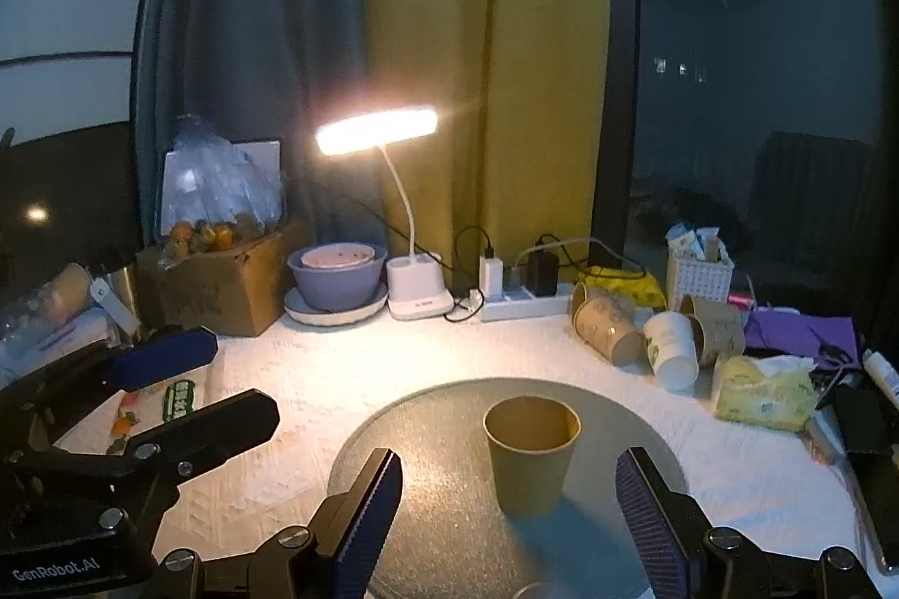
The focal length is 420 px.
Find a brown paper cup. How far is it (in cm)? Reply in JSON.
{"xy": [531, 431], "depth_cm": 32.5}
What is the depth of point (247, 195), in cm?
57.3
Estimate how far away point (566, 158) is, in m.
0.623
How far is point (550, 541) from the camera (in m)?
0.287
